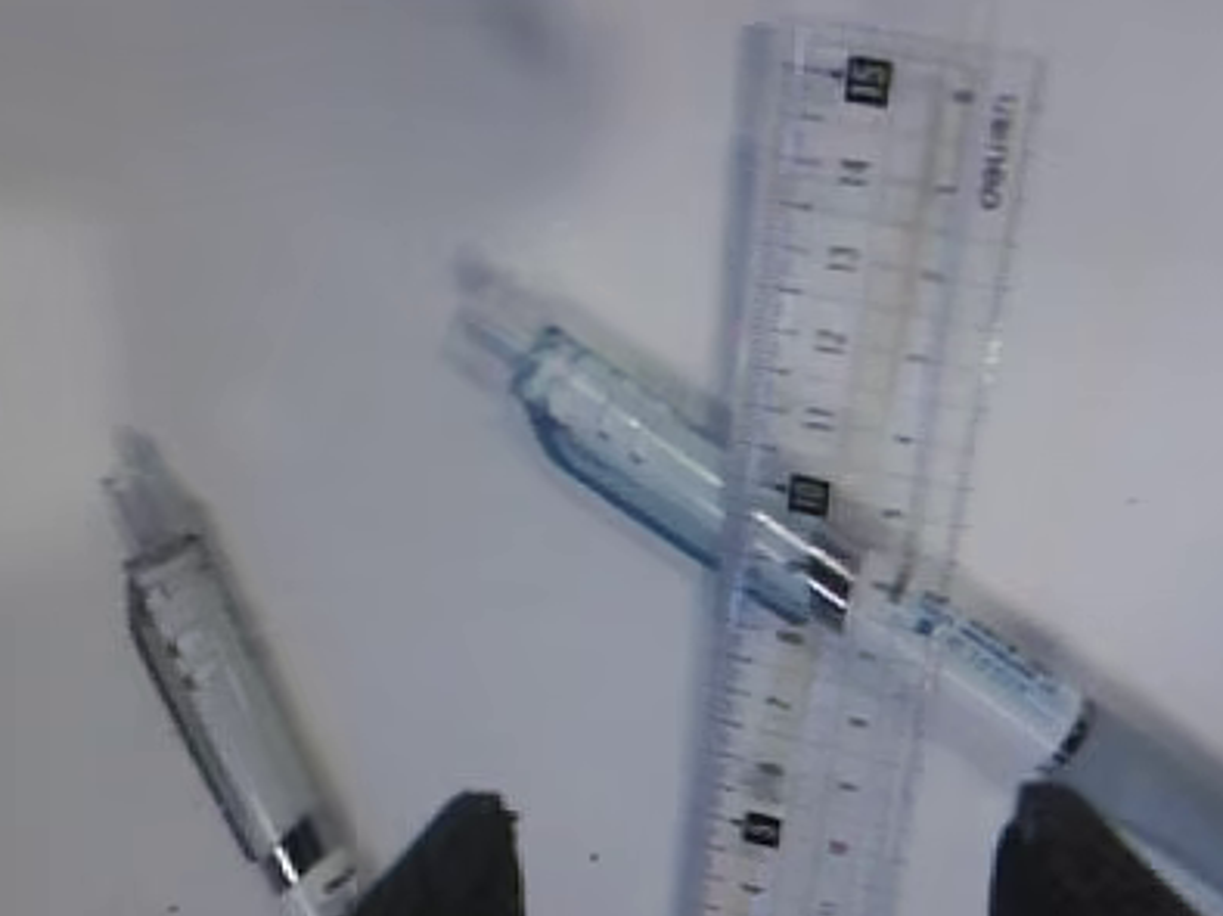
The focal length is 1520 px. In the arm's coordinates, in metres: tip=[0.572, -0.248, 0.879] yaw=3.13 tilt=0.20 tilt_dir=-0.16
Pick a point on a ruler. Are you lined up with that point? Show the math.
Ruler: at (883, 138)
Going straight down, the gripper lands at: (852, 493)
Offset right in the picture ≈ 0.003 m
Offset up in the picture ≈ 0.043 m
Picture right, in the arm's axes = (cos(yaw), sin(yaw)) = (cos(3.13), sin(3.13)) = (-1.000, 0.012)
Picture up, in the arm's axes = (-sin(yaw), cos(yaw)) = (-0.012, -1.000)
Move = offset right · picture right + offset up · picture up = 0.003 · (-1.000, 0.012) + 0.043 · (-0.012, -1.000) = (-0.004, -0.043) m
Goal = tip + move = (0.572, -0.248) + (-0.004, -0.043) = (0.568, -0.291) m
Length of the move = √((-0.004)² + (-0.043)²) = 0.043 m
Lined up (within 0.02 m)? 0.043 ≥ 0.02, so no
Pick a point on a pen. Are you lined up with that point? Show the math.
Pen: at (619, 433)
Going straight down, the gripper lands at: (852, 493)
Offset right in the picture ≈ -0.030 m
Offset up in the picture ≈ 0.005 m
Picture right, in the arm's axes = (cos(yaw), sin(yaw)) = (cos(3.13), sin(3.13)) = (-1.000, 0.012)
Picture up, in the arm's axes = (-sin(yaw), cos(yaw)) = (-0.012, -1.000)
Move = offset right · picture right + offset up · picture up = -0.030 · (-1.000, 0.012) + 0.005 · (-0.012, -1.000) = (0.030, -0.005) m
Goal = tip + move = (0.572, -0.248) + (0.030, -0.005) = (0.602, -0.253) m
Length of the move = √(0.030² + (-0.005)²) = 0.030 m
Lined up (within 0.02 m)? 0.030 ≥ 0.02, so no
